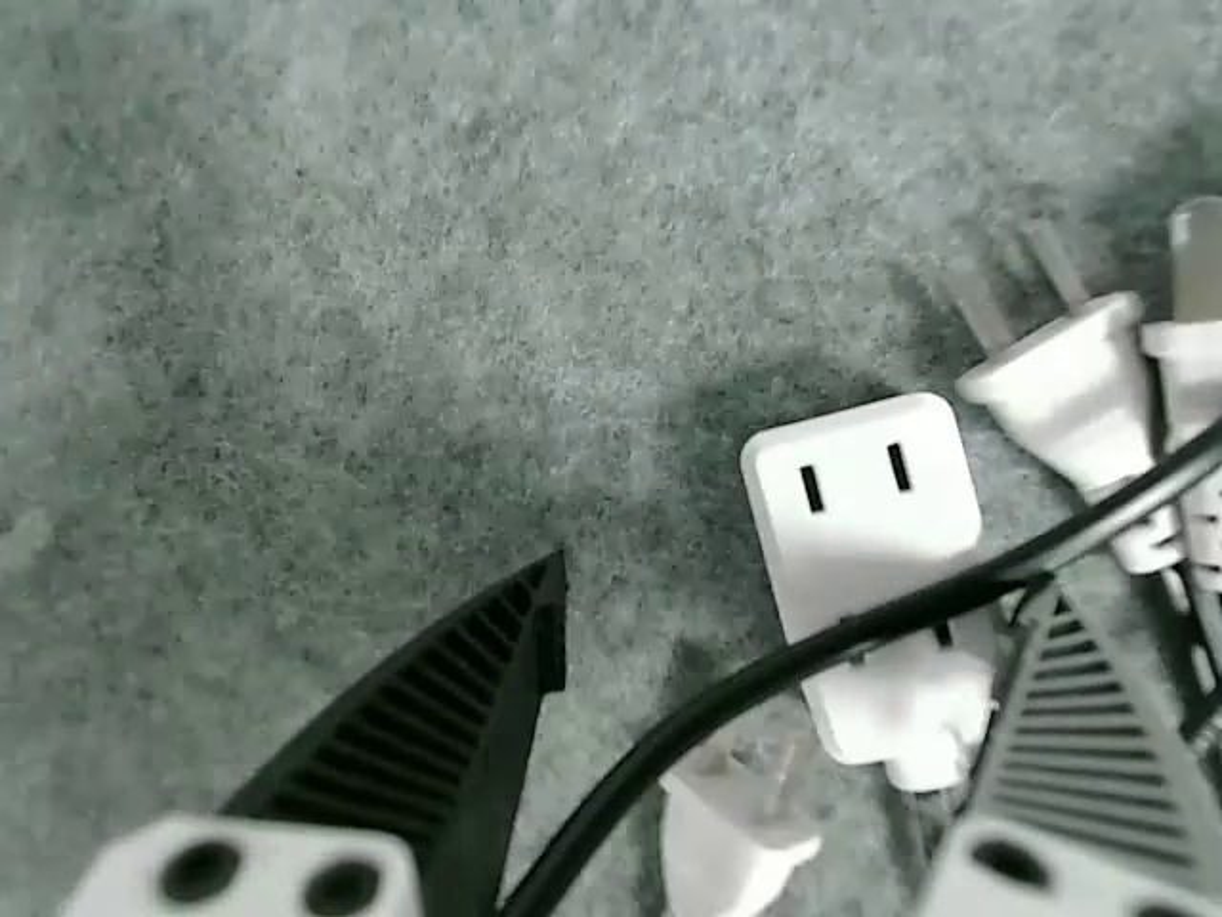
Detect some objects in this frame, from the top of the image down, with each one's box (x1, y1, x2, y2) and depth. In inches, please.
white power plug: [1142, 197, 1222, 590], 4.4 in
white power plug: [955, 224, 1182, 575], 4.8 in
white power plug: [741, 394, 991, 791], 4.8 in
white power plug: [661, 739, 821, 917], 4.8 in

